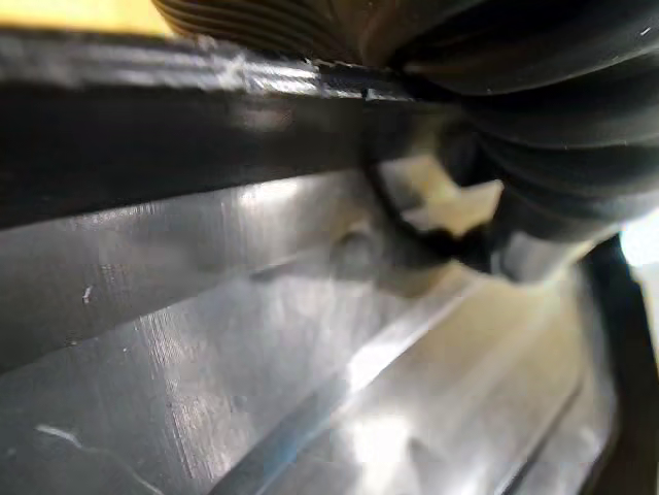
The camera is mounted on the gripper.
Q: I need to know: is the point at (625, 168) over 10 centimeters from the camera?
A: no
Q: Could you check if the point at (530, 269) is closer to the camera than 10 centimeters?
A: yes
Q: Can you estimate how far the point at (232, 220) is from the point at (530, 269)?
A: I get 7.4 centimeters.
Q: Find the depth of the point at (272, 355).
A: Close to 7.8 centimeters.
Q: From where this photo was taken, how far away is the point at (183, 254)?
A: Close to 6.3 centimeters.
